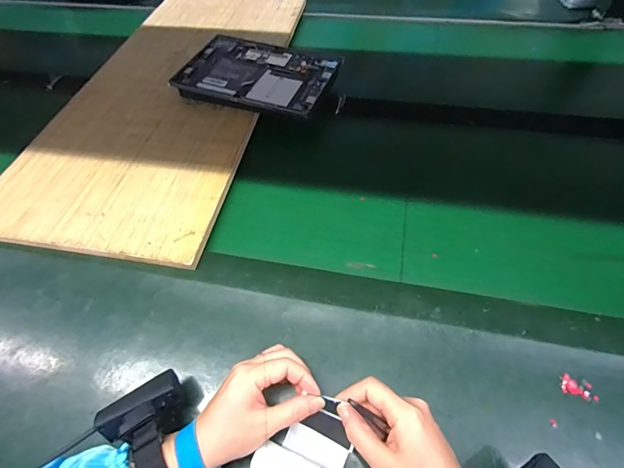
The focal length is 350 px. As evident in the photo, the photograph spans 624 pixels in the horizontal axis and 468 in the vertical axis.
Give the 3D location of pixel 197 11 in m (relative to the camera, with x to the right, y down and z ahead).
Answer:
(-0.258, -0.504, 0.768)

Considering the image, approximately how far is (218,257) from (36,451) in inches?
9.96

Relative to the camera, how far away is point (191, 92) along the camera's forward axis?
573 mm

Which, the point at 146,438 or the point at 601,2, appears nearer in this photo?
the point at 146,438

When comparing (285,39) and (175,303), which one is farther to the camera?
(285,39)

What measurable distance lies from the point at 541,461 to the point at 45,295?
53.4cm

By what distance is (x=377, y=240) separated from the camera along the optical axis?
0.458 metres

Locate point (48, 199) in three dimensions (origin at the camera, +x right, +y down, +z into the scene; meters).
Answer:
(-0.370, -0.050, 0.493)

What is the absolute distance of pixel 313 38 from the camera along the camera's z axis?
76.7 centimetres

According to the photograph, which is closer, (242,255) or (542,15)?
(242,255)

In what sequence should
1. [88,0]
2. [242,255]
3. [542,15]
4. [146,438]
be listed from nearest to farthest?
1. [146,438]
2. [242,255]
3. [542,15]
4. [88,0]

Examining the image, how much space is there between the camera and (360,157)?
63.9 cm

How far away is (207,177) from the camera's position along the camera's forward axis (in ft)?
1.634

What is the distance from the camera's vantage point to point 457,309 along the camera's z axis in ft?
1.292

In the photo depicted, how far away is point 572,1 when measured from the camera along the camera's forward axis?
72.1cm

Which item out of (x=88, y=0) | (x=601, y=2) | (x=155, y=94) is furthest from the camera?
(x=88, y=0)

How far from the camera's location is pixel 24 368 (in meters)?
0.398

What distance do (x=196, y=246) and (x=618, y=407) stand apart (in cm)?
46.6

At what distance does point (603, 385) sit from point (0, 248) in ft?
2.377

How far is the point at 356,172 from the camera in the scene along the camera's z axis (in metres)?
0.650

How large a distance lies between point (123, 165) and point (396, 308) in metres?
0.434

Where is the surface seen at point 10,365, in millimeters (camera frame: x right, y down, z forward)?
(-333, 145, 400)

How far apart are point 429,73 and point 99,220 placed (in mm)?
777
